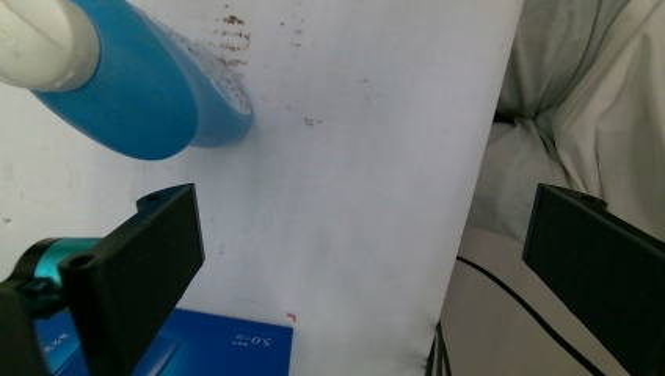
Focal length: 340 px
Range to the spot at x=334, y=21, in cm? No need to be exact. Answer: 28 centimeters, roughly.
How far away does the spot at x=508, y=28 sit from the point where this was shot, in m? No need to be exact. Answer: I'd estimate 0.29 meters.
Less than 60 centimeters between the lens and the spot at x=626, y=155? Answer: yes
